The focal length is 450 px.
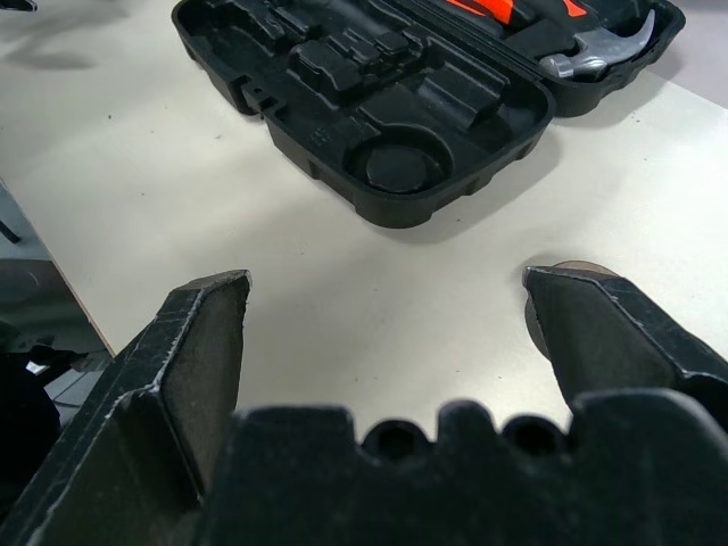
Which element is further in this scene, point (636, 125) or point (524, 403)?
point (636, 125)

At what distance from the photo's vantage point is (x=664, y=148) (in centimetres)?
27.0

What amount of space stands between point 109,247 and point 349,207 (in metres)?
0.122

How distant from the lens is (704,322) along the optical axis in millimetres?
203

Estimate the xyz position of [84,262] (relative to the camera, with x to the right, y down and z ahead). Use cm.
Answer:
(-13.2, -0.4, 21.5)

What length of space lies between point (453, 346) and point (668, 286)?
0.368ft

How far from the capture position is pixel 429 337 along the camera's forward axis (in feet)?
0.651

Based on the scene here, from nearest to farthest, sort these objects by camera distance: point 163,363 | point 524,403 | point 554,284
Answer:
point 163,363
point 554,284
point 524,403

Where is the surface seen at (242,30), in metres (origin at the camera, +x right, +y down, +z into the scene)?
(-0.080, -0.167, 0.308)

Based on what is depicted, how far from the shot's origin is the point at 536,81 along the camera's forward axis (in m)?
0.263

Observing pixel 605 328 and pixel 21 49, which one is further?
pixel 21 49

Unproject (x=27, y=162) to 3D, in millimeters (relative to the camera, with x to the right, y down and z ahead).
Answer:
(-187, -62, 250)

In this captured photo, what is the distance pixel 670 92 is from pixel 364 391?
29.5cm

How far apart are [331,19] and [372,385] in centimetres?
25.5

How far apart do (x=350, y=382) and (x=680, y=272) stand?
0.562 ft

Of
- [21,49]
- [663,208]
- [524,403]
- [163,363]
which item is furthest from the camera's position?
[21,49]

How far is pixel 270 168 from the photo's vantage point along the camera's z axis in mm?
252

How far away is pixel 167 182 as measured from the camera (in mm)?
244

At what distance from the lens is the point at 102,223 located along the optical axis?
0.228m

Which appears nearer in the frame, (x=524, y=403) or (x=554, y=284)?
(x=554, y=284)

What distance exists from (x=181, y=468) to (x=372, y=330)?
14.1 centimetres

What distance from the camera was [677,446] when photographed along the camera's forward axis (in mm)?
46

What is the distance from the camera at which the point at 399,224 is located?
0.228 m
